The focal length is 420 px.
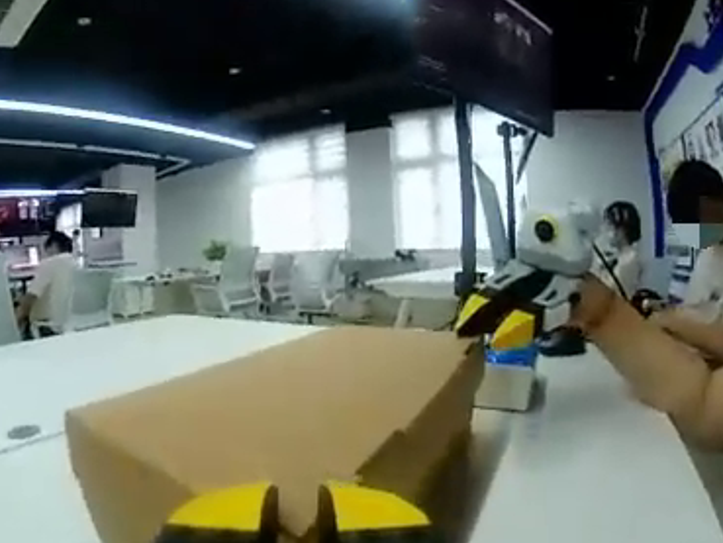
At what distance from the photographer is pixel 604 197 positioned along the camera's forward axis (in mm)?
3857

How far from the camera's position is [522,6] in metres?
0.910

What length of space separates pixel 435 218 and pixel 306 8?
2683 millimetres

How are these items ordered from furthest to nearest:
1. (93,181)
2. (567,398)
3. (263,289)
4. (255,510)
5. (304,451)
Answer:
(93,181) → (263,289) → (567,398) → (304,451) → (255,510)

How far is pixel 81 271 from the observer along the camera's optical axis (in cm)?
219.0

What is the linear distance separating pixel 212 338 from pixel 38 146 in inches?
189.05

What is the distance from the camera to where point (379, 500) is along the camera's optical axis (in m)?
0.095

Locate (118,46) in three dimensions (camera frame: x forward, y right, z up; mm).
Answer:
(2427, -1766, 1812)

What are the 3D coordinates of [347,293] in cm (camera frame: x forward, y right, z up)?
(455.9, -15.0, -23.7)

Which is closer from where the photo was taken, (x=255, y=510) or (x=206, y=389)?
(x=255, y=510)

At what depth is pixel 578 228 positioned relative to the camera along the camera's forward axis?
1.229 ft

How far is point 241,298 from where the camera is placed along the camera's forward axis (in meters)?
3.556

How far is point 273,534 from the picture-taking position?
8.8 centimetres

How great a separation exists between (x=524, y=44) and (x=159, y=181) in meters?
6.149

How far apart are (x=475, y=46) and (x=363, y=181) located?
418.2 cm

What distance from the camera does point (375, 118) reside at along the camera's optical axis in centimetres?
491.0

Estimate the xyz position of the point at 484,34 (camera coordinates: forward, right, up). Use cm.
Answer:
(84.1, 31.7, 56.5)

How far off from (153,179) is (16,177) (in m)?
2.166

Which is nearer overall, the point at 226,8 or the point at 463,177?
the point at 463,177

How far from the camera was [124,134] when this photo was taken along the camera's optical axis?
13.847 ft

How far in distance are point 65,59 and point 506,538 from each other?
365.2 cm

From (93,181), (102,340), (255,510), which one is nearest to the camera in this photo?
(255,510)

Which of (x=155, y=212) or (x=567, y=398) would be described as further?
(x=155, y=212)
